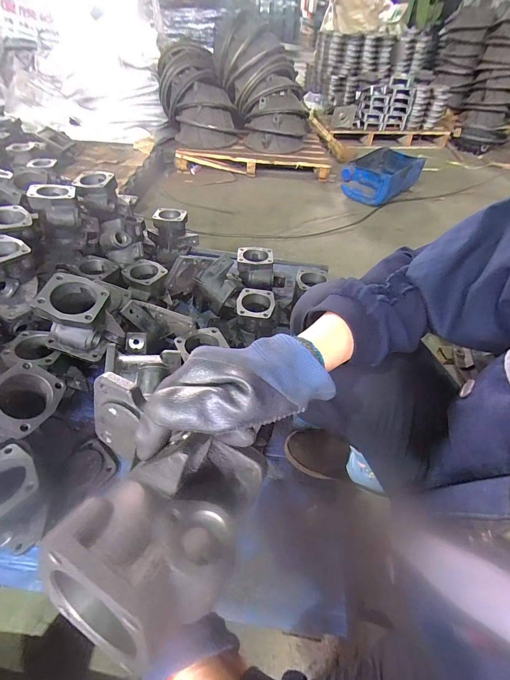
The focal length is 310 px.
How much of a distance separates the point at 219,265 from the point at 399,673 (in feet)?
2.646

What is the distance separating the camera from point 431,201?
5.497 ft

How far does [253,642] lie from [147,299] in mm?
752

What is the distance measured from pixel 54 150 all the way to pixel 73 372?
146.9 cm

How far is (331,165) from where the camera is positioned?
1.761 metres

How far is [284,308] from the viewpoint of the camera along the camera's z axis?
35.08 inches

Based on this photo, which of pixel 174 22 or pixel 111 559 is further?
pixel 174 22

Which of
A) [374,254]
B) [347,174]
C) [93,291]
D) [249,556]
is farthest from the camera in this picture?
[347,174]

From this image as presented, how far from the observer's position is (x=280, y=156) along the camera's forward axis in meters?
1.803

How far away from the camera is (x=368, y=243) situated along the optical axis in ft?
4.627

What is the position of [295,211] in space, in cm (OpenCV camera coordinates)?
(21.4, -67.2, 162.3)

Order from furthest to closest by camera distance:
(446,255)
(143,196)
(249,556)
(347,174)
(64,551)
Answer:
1. (347,174)
2. (143,196)
3. (249,556)
4. (446,255)
5. (64,551)

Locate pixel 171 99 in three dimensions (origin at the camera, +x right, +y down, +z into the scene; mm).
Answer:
(-503, -1446, 1869)

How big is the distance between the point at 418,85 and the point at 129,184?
5.869 feet

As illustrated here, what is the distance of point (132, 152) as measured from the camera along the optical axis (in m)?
1.704

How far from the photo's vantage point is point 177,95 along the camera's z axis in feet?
5.924

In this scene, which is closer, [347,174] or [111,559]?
[111,559]

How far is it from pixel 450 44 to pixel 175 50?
162.0 cm

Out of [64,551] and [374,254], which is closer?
[64,551]

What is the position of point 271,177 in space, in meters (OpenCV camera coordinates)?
(0.095, -0.958, 1.835)

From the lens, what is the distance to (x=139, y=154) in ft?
5.642

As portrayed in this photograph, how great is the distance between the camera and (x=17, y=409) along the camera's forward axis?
621mm

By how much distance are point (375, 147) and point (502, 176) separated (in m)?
0.849
